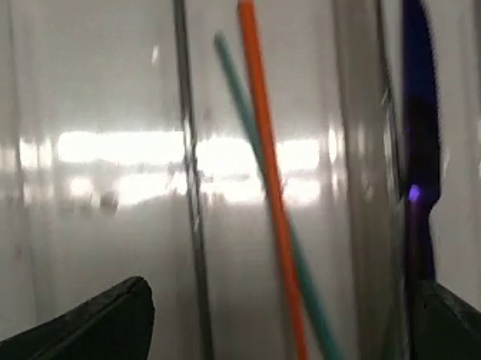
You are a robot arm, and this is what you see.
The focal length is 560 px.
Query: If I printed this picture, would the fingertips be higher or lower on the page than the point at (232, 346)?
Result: higher
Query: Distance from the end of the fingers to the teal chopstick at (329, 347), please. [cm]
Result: 14.2
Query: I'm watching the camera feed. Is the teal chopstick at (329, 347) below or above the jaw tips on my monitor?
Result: below
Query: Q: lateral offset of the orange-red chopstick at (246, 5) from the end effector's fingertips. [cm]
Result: 2.2 to the left
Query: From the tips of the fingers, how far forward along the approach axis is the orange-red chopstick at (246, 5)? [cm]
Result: 17.4
